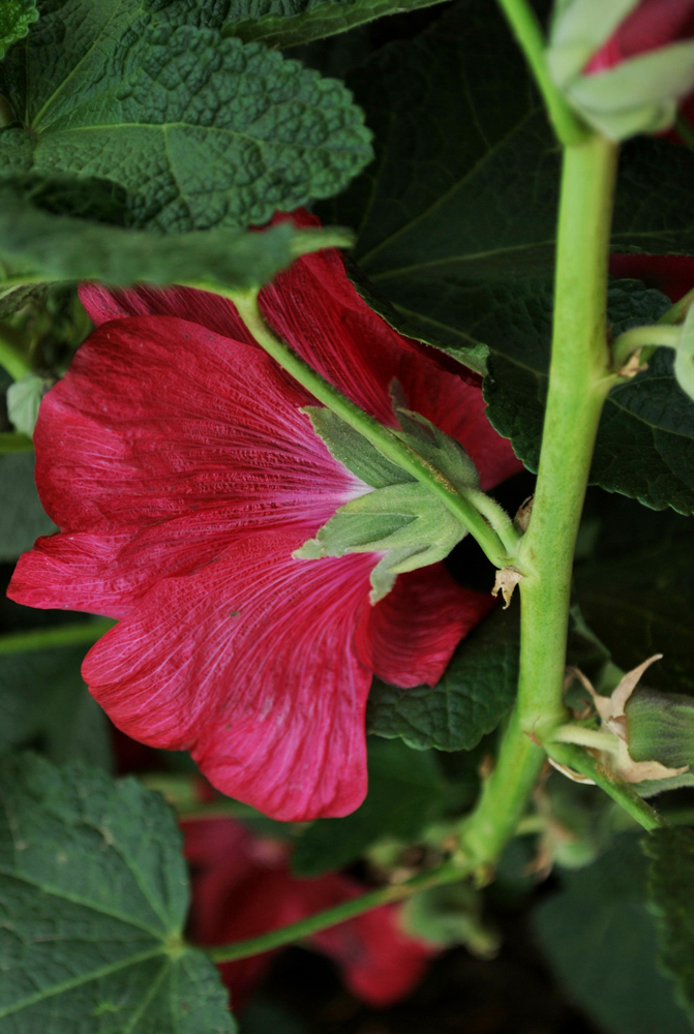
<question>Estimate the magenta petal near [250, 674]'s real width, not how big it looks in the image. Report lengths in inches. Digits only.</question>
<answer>1.9</answer>
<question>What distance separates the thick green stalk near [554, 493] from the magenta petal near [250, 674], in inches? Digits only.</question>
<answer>2.8</answer>
